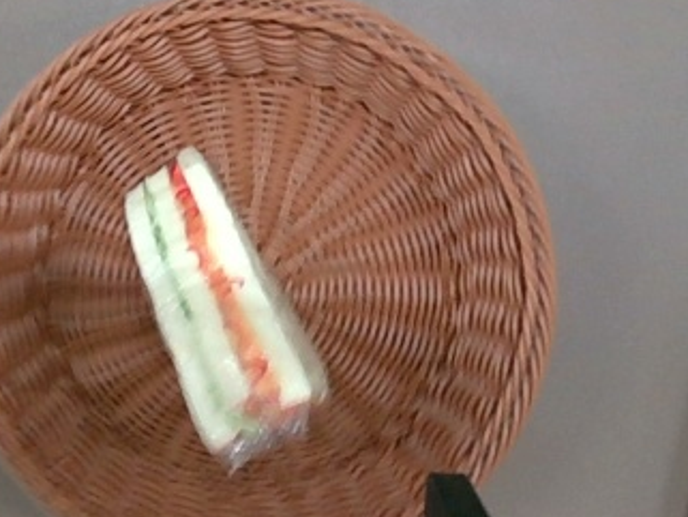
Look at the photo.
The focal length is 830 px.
### Where does the basket near x=404, y=273 sit laterally compared with the fingertips?
96 mm to the right.

### fingertips to the basket near x=404, y=273, forward component along the tool axis only?
275 mm.

### In 3D, how far are the fingertips from the sandwich near x=217, y=307?
199 mm.

